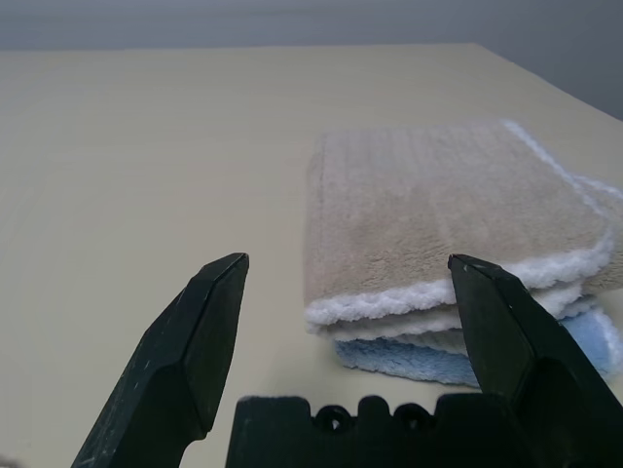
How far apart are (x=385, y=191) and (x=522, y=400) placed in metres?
0.128

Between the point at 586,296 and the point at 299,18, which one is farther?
the point at 299,18

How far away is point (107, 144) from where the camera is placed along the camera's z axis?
0.434 m

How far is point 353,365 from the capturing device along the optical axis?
0.608 ft

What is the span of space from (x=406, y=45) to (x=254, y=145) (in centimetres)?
62.8

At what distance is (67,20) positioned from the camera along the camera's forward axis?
817mm

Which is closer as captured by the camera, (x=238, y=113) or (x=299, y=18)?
(x=238, y=113)

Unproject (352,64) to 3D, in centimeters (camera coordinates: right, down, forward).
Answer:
(9.1, -32.8, 74.1)

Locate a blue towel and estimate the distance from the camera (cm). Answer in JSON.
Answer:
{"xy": [597, 337], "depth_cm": 16.9}

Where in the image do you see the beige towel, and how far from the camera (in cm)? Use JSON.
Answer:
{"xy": [448, 215], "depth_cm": 16.9}

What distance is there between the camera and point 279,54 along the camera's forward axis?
2.755 ft

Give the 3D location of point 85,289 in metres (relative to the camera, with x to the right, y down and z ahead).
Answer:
(-0.138, 0.035, 0.238)

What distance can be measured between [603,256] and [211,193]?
0.912 ft

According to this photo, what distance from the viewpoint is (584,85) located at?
0.964 metres

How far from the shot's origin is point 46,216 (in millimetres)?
309

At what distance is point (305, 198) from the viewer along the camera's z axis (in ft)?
1.068

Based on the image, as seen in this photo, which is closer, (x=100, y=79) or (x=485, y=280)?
(x=485, y=280)

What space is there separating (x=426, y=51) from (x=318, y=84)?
36.6 cm

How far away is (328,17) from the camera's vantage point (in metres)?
0.832
